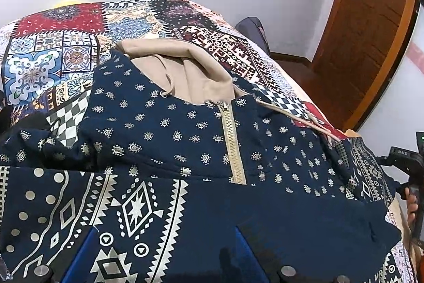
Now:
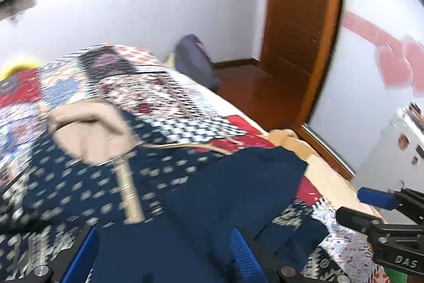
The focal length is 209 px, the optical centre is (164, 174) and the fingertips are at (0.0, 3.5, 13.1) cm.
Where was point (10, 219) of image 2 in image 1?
[58, 146]
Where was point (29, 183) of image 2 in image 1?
[90, 107]
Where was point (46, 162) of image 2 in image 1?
[120, 86]
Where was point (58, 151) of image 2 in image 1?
[138, 77]
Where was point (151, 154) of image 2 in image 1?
[255, 110]
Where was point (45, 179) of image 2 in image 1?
[118, 105]
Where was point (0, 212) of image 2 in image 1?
[40, 137]
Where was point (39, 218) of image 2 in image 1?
[104, 153]
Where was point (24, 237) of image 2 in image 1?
[76, 177]
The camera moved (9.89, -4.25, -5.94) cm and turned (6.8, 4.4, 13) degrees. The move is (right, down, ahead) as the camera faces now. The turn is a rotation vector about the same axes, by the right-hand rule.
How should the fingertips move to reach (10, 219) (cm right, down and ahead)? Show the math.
Match in image 1: (58, 146)
Lens distortion: too large to triangulate
Depth by eye ~ 21.4 cm
Right of the camera ~ -20.1 cm
Down from the camera ~ 5.9 cm
Offset = (right, down, depth) - fingertips = (-20.1, 5.9, 21.4) - (0.0, 3.5, 13.1) = (-20.1, 2.4, 8.3) cm
Between the fingers? no
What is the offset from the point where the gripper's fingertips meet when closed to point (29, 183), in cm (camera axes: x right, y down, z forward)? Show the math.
Match in image 1: (90, 107)
Lens distortion: too large to triangulate
Depth by eye ~ 26.8 cm
Right of the camera ~ -20.4 cm
Down from the camera ~ 1.5 cm
Offset = (right, down, depth) - fingertips = (-20.4, 1.5, 26.8) - (0.0, 3.5, 13.1) = (-20.4, -2.0, 13.7) cm
Between the fingers? no
